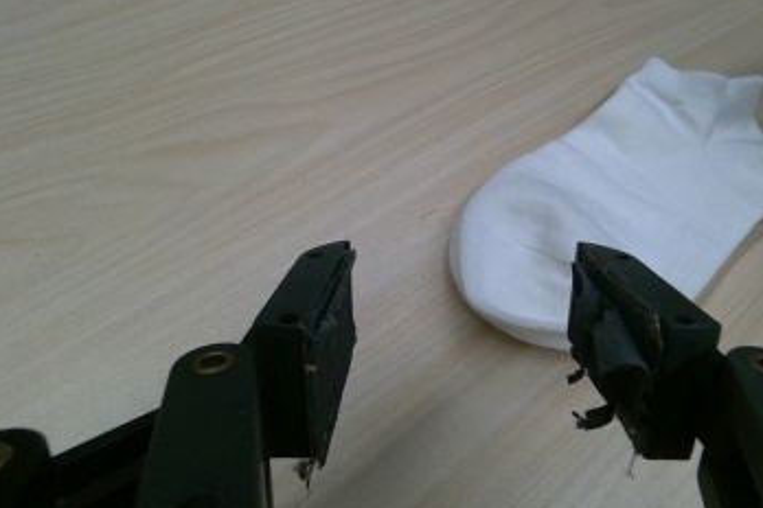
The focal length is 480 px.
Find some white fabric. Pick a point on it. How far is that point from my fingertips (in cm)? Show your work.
Where the fingertips would meet: at (463, 288), depth ≈ 11.4 cm
White fabric: at (656, 185), depth ≈ 19.9 cm
Ahead = object depth - fingertip depth = 19.9 - 11.4 = 8.5 cm
Right of the fingertips ≈ 8.8 cm
Down from the fingertips ≈ -3.8 cm
Straight-line distance = sqrt(ahead^2 + right^2 + down^2) = sqrt(8.5^2 + 8.8^2 + (-3.8)^2) = 12.8 cm
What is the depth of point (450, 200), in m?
0.184
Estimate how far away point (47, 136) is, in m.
0.171
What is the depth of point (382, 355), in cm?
14.7
